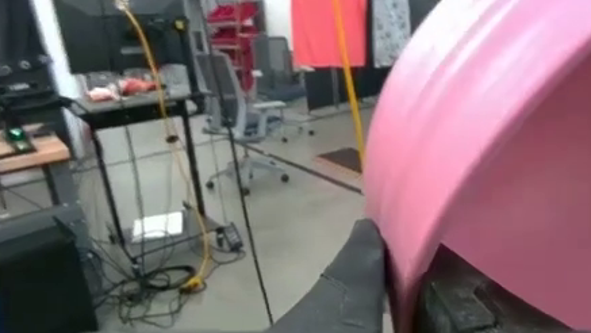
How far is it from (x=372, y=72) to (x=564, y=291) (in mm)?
5542

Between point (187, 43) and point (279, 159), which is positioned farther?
point (279, 159)

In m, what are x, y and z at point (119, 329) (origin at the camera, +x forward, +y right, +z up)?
(2.130, -0.805, -0.756)

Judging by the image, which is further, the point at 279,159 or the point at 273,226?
the point at 279,159

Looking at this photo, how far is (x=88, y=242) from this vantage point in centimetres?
220.4

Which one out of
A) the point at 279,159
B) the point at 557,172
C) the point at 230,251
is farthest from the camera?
the point at 279,159

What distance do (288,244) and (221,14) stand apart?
3284mm

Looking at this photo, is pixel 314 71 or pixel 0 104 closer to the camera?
pixel 0 104

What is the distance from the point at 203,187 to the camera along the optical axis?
358.0 centimetres

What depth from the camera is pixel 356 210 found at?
9.950ft

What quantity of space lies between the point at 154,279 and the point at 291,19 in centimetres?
332.9

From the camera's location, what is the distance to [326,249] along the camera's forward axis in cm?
260.7

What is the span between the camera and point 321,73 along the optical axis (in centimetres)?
524.4

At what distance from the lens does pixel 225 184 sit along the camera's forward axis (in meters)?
3.68

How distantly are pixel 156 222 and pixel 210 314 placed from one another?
2.755 ft

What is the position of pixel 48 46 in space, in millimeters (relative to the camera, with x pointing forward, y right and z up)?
(3257, -1687, 823)

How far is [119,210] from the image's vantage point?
2.91 meters

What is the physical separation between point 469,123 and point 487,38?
17 mm

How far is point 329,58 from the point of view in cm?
491.8

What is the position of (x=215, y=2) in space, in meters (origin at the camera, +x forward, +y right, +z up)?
(5.038, -0.868, 1.826)

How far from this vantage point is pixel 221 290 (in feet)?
7.68

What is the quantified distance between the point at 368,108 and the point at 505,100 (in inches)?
215.01

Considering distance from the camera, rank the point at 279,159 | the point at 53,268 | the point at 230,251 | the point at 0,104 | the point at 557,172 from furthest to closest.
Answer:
the point at 279,159 → the point at 230,251 → the point at 0,104 → the point at 53,268 → the point at 557,172
